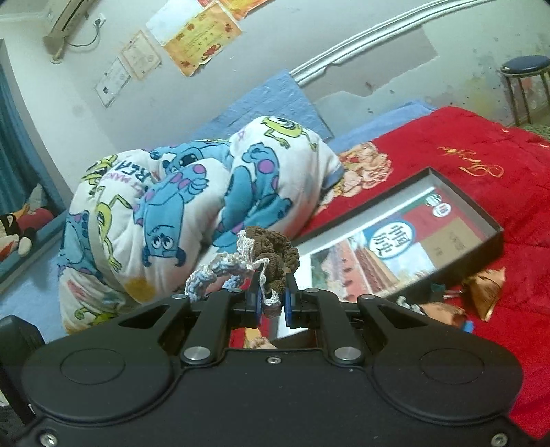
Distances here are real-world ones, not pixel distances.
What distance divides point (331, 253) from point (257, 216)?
17.8 centimetres

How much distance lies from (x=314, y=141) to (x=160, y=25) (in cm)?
116.0

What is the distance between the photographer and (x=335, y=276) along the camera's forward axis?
0.384 m

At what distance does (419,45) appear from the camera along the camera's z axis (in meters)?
0.877

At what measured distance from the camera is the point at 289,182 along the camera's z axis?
530 millimetres

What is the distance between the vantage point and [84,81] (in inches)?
46.72

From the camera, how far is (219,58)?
1.078 metres

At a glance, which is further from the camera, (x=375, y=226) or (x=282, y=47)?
(x=282, y=47)

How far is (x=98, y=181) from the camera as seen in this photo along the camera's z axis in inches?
24.79

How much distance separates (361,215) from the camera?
0.440m

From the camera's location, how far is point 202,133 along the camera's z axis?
1.273 meters

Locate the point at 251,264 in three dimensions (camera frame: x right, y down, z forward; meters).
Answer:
(-0.012, 0.025, 0.131)

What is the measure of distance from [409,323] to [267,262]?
7.6cm

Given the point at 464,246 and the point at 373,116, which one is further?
the point at 373,116

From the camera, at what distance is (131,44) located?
1061 mm

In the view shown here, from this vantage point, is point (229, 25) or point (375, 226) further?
point (229, 25)

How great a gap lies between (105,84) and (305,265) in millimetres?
1612

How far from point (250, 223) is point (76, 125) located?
1430mm

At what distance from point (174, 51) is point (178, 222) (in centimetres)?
107.4

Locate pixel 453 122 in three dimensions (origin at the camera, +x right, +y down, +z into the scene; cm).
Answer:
(46.8, -24.5, 51.2)

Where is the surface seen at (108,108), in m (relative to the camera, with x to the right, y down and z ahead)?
(-1.039, -0.683, 1.266)

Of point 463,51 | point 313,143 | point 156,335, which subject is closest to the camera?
point 156,335

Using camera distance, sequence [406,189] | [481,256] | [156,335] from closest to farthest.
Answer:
[156,335] < [481,256] < [406,189]
